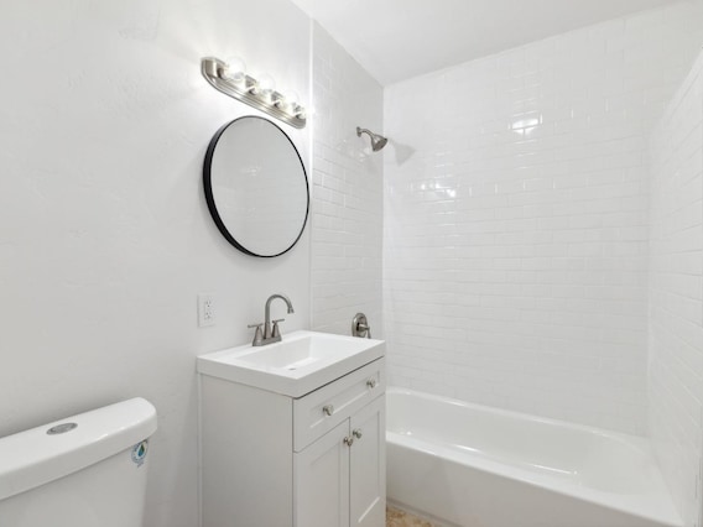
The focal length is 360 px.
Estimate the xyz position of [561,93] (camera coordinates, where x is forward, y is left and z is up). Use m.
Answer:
(2.18, -1.22, 0.99)

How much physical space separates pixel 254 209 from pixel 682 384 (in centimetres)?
185

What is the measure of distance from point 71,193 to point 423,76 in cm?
234

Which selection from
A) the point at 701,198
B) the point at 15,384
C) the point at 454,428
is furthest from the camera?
the point at 454,428

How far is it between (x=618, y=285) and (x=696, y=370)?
0.82 metres

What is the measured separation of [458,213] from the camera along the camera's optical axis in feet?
8.13

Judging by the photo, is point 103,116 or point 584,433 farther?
point 584,433

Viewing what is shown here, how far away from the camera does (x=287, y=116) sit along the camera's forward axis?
1768 mm

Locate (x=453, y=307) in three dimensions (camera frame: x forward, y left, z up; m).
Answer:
(2.50, -0.69, -0.30)

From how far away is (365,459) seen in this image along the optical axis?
59.2 inches

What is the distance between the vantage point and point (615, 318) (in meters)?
2.07

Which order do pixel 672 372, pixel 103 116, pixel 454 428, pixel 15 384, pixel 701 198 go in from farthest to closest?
pixel 454 428
pixel 672 372
pixel 701 198
pixel 103 116
pixel 15 384

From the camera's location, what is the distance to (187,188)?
133 cm

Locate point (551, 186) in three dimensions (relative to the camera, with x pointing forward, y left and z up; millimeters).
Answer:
(2205, -1173, 456)

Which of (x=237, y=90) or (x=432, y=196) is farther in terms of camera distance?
(x=432, y=196)

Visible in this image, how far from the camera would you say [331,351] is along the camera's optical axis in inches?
66.4

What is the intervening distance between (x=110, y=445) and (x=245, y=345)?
726 mm

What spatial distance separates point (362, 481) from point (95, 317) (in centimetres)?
116

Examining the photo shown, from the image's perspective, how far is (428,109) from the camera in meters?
2.57

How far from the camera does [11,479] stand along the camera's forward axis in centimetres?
69

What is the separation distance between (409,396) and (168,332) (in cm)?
182

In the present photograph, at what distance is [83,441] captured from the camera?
2.66 ft

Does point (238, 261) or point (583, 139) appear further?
point (583, 139)
